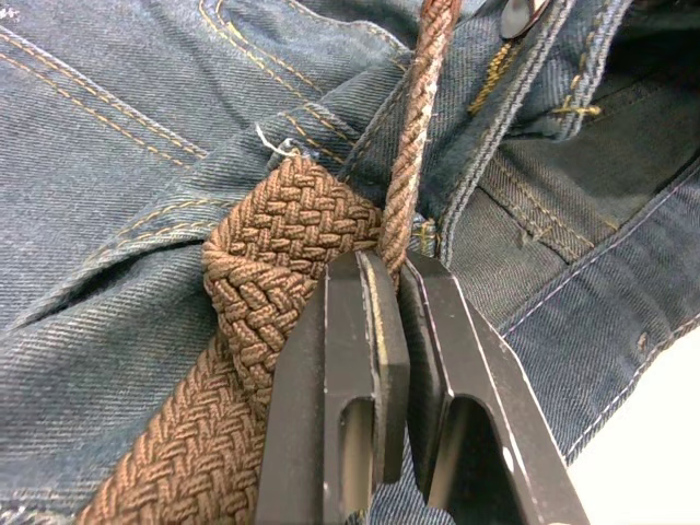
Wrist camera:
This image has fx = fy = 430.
**How far does the braided belt seen at 295,241 lie from the point of view of this shot?
(A) 9.6 cm
(B) 5.4 cm**
(A)

**Can you tell how far the spot at pixel 321,203 is from the camera?
(A) 17.4 cm
(B) 3.2 cm
(C) 5.7 cm
(D) 9.9 cm**
(D)

**how far the spot at pixel 321,203 from the braided belt seen at 295,241**
1.1 cm

**Quick one: the spot at pixel 361,183 or the spot at pixel 321,42, which is farther out from the camera?
(A) the spot at pixel 361,183
(B) the spot at pixel 321,42**
(B)

**Give the depth of the spot at pixel 556,296 relative to the camera.
(A) 13.7 cm
(B) 8.9 cm**
(A)

**How far is the spot at pixel 20,68 from where the picture was taken?
(A) 22.5 cm
(B) 14.4 cm
(C) 9.2 cm
(D) 5.9 cm**
(B)

